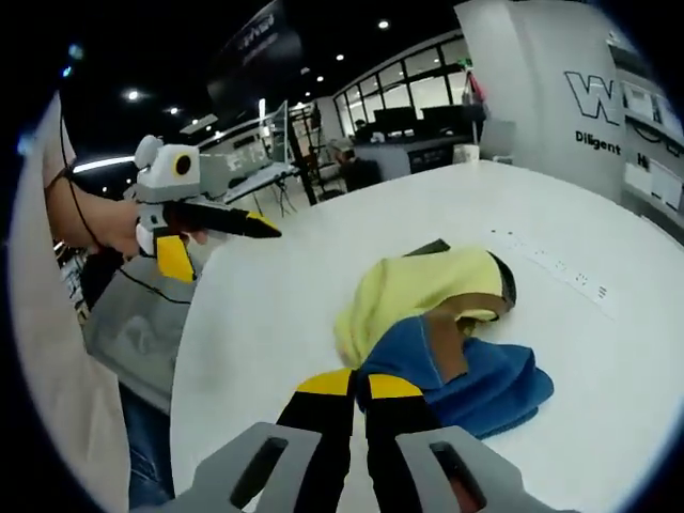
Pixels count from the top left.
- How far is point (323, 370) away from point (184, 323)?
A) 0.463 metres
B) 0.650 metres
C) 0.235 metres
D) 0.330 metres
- D) 0.330 metres
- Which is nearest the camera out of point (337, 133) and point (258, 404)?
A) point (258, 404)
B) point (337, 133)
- A) point (258, 404)
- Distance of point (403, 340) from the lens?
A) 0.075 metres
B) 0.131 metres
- B) 0.131 metres
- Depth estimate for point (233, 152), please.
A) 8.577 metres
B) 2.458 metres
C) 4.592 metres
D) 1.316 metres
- C) 4.592 metres
